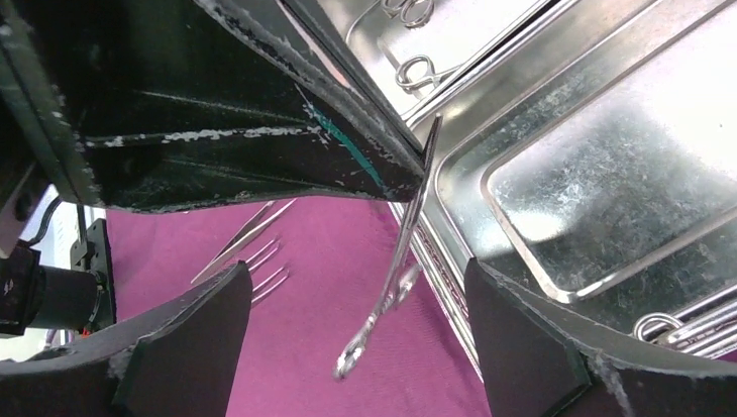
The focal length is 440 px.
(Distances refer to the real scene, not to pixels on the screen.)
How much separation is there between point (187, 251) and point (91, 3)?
36.6cm

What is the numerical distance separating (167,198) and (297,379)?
9.30 inches

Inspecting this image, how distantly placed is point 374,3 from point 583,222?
245 mm

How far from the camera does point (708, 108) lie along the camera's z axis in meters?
0.220

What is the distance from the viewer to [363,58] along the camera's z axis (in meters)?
0.355

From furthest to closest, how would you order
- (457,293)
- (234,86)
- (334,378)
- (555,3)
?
1. (334,378)
2. (555,3)
3. (457,293)
4. (234,86)

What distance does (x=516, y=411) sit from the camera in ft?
0.328

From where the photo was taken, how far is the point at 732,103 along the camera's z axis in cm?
21.5

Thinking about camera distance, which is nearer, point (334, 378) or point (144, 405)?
point (144, 405)

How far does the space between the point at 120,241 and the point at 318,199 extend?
277 mm

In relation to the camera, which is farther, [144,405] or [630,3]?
[630,3]

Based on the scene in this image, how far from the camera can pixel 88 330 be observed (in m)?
0.441

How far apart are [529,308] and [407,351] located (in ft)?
0.599

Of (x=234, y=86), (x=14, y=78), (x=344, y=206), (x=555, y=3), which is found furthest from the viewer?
(x=344, y=206)

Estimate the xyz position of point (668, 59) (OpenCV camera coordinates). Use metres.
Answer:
(0.160, -0.079, 0.235)

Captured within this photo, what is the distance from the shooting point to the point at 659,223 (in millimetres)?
215

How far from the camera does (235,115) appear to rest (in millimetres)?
96

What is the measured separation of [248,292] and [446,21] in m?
0.259

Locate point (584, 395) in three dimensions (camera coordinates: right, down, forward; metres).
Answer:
(0.035, 0.030, 0.070)

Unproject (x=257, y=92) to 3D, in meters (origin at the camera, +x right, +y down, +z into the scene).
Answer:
(-0.023, -0.025, 0.093)

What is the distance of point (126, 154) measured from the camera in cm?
10.0

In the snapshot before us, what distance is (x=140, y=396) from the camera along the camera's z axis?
7.3 centimetres

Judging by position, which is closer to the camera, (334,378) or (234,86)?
(234,86)
